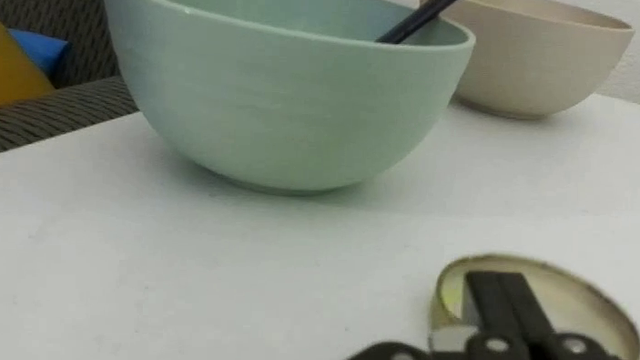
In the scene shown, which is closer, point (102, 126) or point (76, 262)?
point (76, 262)

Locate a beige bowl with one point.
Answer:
(527, 60)

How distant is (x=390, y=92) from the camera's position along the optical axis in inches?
9.05

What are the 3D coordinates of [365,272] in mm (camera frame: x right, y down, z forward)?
(16, 32, 230)

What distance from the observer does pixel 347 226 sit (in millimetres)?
261

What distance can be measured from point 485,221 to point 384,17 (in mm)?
116

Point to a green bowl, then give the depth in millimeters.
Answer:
[281,110], 226 millimeters

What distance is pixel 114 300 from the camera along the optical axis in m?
0.194

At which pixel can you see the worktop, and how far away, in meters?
(118,320), 0.186 meters

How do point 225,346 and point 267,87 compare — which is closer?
point 225,346

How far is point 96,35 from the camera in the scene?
0.783m

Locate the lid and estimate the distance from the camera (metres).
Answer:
(581, 307), 0.210 metres

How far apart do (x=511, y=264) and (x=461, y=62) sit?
7.7cm

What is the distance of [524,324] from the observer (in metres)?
0.133

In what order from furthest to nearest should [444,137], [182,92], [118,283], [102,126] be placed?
1. [444,137]
2. [102,126]
3. [182,92]
4. [118,283]

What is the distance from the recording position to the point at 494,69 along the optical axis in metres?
0.428

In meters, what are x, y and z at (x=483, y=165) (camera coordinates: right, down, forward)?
(0.089, -0.008, 0.360)

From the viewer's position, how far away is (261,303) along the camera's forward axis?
0.203m

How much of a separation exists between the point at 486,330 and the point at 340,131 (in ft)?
0.384

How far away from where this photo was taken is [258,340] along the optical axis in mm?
187

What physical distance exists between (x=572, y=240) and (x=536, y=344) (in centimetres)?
17.5
